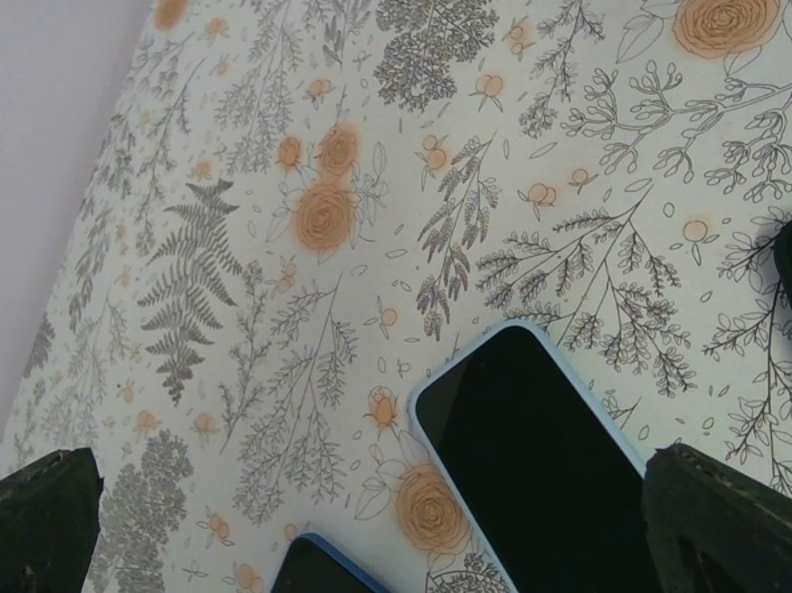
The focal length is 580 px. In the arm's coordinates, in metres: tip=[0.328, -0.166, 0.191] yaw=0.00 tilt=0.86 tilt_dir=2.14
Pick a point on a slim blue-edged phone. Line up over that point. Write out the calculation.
Slim blue-edged phone: at (538, 460)
Where the gripper would land: (596, 444)
Gap right in the image ≈ -0.025 m
Gap up in the image ≈ -0.007 m
Image right, in the arm's axes = (cos(yaw), sin(yaw)) = (cos(0.00), sin(0.00)) = (1.000, 0.000)
Image up, in the arm's axes = (-sin(yaw), cos(yaw)) = (0.000, 1.000)
Move = gap right × image right + gap up × image up = -0.025 × (1.000, 0.000) + (-0.007) × (0.000, 1.000) = (-0.025, -0.007) m
New position = tip + move = (0.328, -0.166) + (-0.025, -0.007) = (0.303, -0.173) m
Distance to move = √((-0.025)² + (-0.007)²) = 0.026 m
Lined up already (within 0.02 m)? 0.026 ≥ 0.02, so no
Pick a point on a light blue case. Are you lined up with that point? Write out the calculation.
Light blue case: at (527, 325)
Where the gripper would land: (596, 444)
Gap right in the image ≈ -0.025 m
Gap up in the image ≈ 0.051 m
Image right, in the arm's axes = (cos(yaw), sin(yaw)) = (cos(0.00), sin(0.00)) = (1.000, 0.000)
Image up, in the arm's axes = (-sin(yaw), cos(yaw)) = (0.000, 1.000)
Move = gap right × image right + gap up × image up = -0.025 × (1.000, 0.000) + 0.051 × (0.000, 1.000) = (-0.025, 0.051) m
New position = tip + move = (0.328, -0.166) + (-0.025, 0.051) = (0.303, -0.115) m
Distance to move = √((-0.025)² + 0.051²) = 0.057 m
Lined up (within 0.02 m)? 0.057 ≥ 0.02, so no
